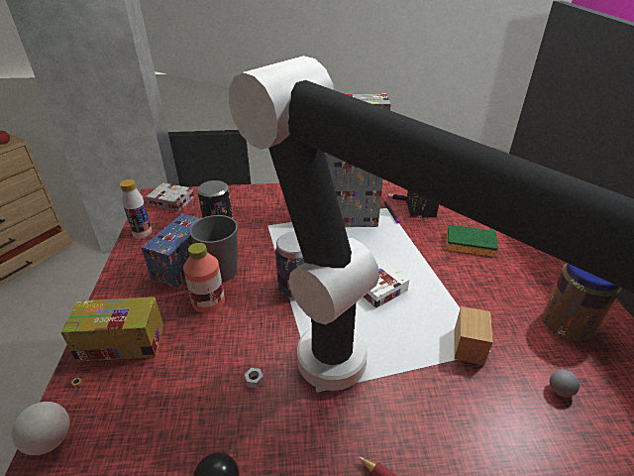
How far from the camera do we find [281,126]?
0.47 metres

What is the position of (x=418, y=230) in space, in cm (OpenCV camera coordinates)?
(23.6, -1.7, 100.7)

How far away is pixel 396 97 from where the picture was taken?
140.62 inches

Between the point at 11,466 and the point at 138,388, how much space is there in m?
0.18

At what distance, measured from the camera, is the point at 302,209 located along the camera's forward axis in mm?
533

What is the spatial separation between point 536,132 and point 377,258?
53.0cm

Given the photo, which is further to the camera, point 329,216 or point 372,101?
point 372,101

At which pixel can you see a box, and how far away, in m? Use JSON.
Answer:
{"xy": [169, 251], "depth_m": 0.811}

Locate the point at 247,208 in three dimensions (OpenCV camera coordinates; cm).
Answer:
(-17.5, -7.3, 108.2)

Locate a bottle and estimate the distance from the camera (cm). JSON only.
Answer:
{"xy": [135, 209], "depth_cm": 94.1}

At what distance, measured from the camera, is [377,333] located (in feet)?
2.49

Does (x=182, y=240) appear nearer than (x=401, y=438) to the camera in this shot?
No

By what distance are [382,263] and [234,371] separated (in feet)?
1.16

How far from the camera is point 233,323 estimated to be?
77.9 cm

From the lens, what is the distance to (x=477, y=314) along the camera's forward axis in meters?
0.72

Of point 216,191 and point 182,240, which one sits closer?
point 182,240

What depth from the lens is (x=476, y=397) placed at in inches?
26.02

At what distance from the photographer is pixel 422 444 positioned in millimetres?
602

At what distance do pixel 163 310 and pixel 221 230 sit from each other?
18.9 cm
